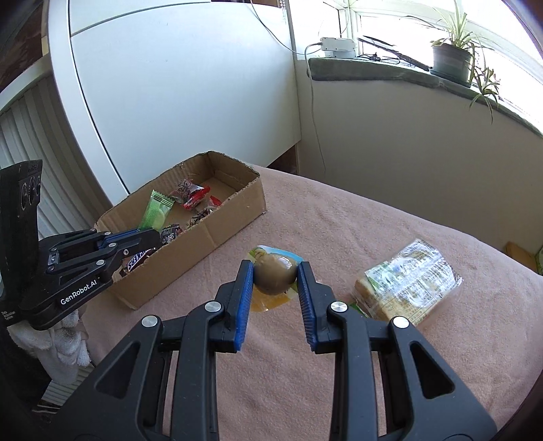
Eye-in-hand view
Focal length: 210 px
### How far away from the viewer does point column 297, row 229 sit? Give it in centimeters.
28.4 cm, roughly.

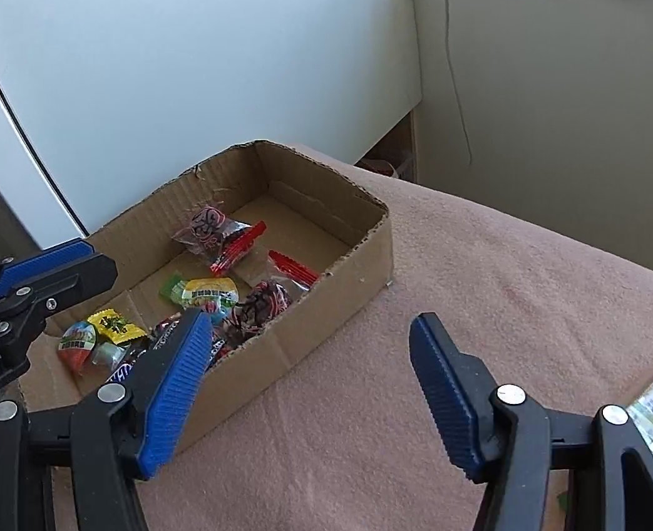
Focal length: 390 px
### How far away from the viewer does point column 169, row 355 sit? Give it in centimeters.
9.0 cm, roughly.

